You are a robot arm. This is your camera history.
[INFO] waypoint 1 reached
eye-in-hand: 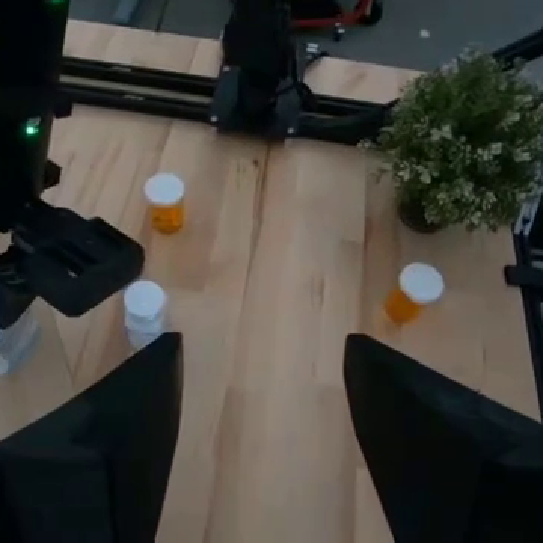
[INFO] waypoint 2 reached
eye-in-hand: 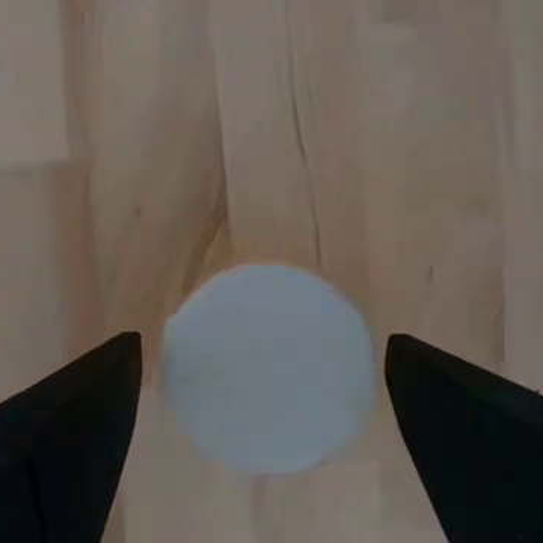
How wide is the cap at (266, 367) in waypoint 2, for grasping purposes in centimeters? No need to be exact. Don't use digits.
five centimetres
